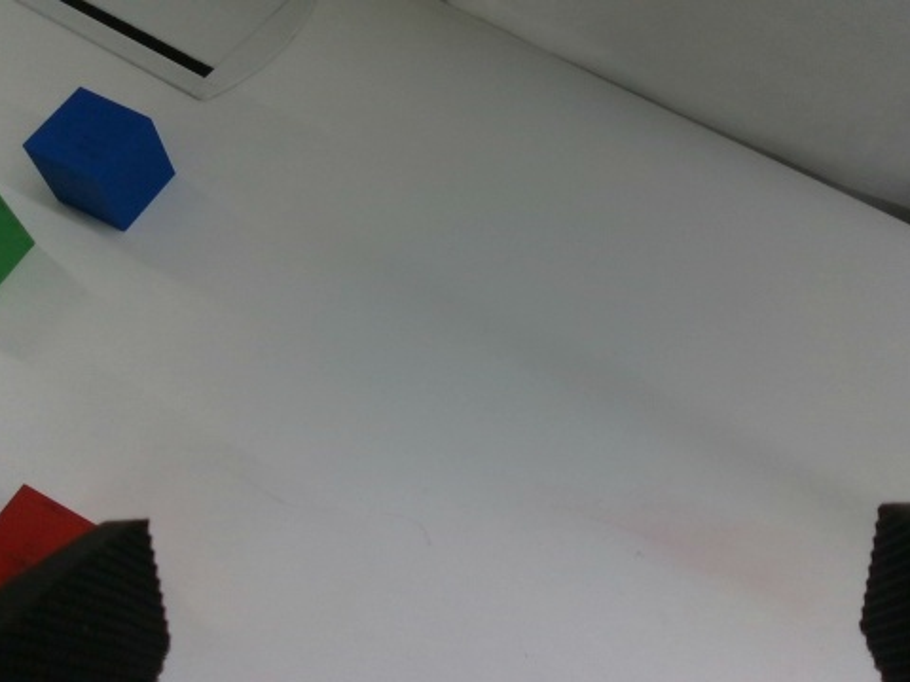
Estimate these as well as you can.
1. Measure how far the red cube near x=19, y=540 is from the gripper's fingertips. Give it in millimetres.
343 mm
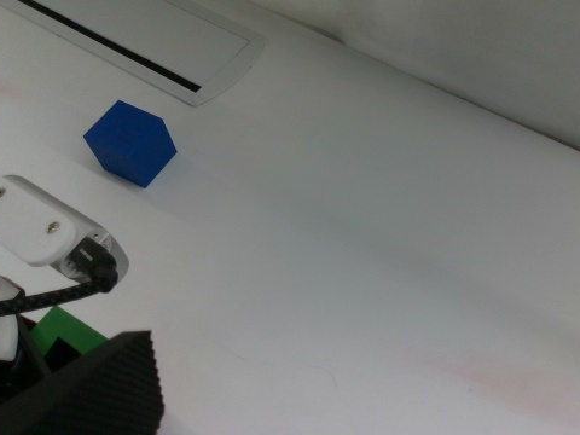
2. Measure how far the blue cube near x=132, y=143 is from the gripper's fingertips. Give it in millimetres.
435 mm
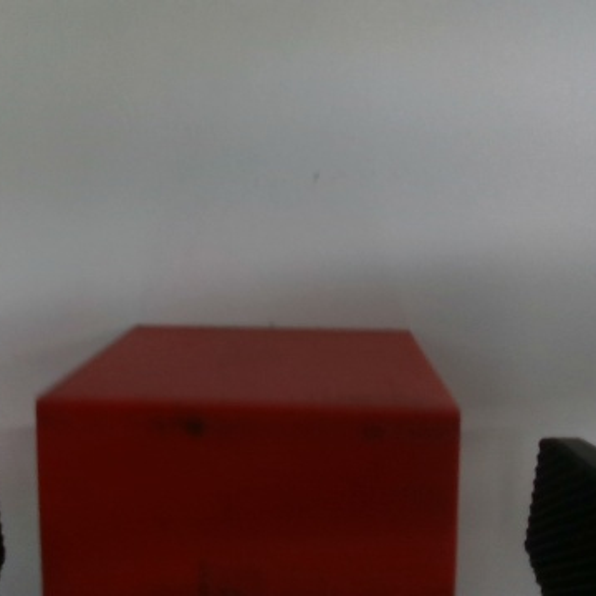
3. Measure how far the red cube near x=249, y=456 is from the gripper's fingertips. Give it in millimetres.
27 mm
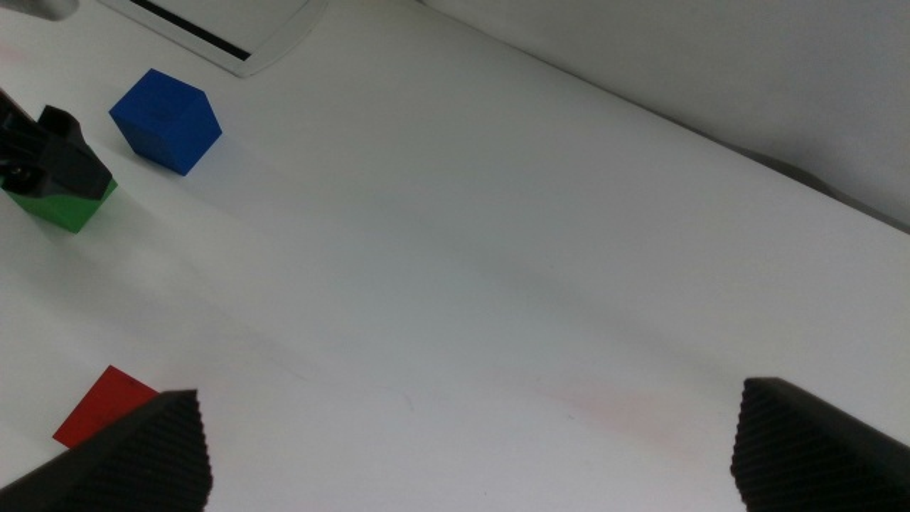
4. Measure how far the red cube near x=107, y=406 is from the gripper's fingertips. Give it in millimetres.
356 mm
